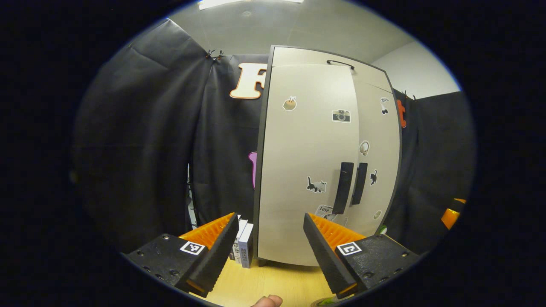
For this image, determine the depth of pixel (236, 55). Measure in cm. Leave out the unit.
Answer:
66.7
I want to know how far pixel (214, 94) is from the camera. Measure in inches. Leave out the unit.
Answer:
27.2
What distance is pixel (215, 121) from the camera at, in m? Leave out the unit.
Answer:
0.702
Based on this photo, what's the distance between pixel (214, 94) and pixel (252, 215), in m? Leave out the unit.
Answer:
0.863
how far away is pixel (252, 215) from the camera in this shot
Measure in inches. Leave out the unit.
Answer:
29.7
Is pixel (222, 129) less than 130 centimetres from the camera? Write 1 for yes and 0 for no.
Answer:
1
